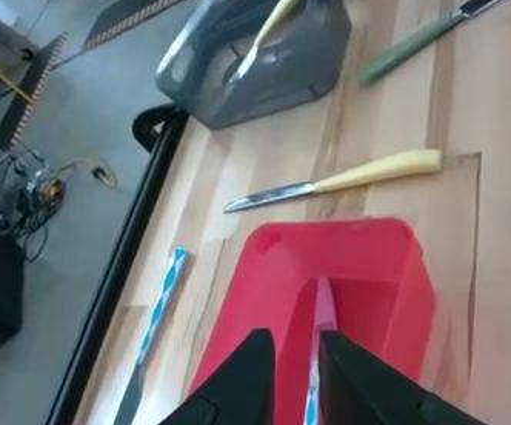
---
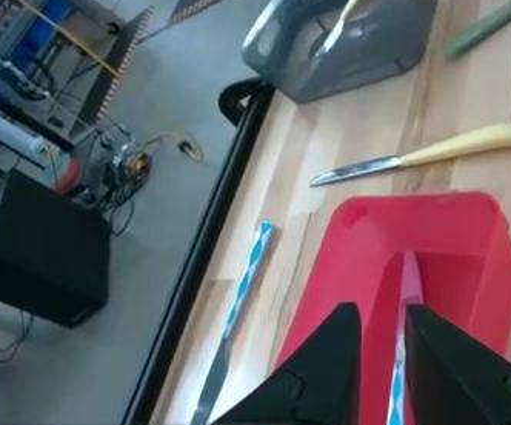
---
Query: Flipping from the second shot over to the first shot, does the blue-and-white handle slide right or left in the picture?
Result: left
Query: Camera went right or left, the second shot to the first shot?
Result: right
